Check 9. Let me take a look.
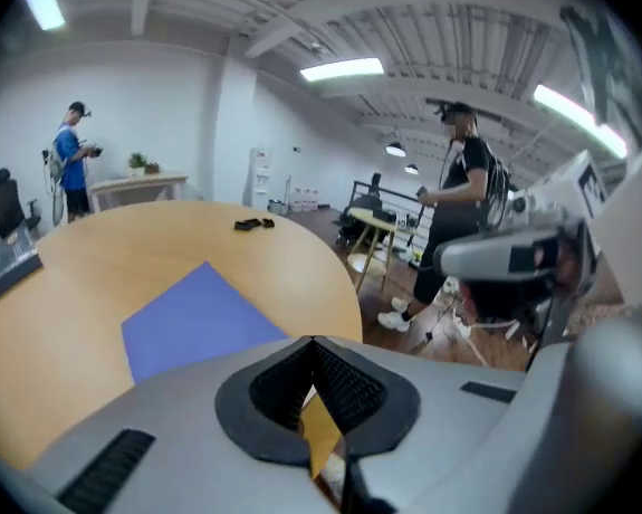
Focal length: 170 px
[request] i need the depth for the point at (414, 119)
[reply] 3.27m
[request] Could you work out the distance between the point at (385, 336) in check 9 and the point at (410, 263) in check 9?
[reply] 1.51m
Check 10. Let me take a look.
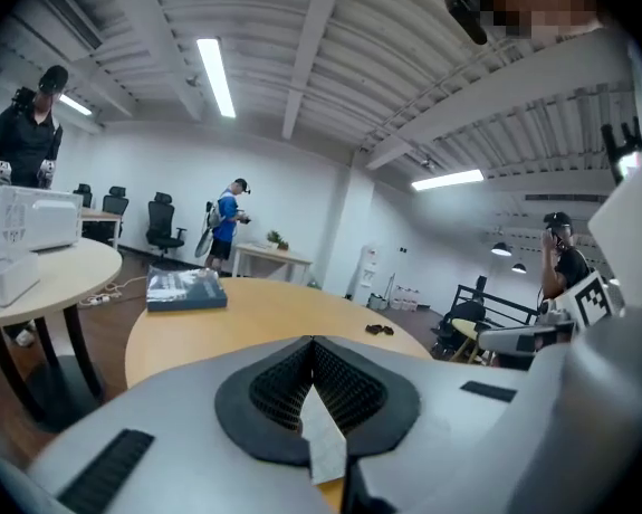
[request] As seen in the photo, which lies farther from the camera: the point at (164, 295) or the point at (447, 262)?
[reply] the point at (447, 262)
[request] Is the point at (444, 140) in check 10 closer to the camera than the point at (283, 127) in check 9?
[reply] yes
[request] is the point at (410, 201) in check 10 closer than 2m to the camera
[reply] no
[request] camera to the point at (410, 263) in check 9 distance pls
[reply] 2.30m
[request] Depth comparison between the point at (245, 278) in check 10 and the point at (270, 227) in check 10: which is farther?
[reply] the point at (270, 227) in check 10
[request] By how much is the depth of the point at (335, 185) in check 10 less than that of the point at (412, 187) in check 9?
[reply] 2.08m
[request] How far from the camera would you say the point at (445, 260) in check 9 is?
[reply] 0.12m
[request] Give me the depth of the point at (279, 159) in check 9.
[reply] 3.11m
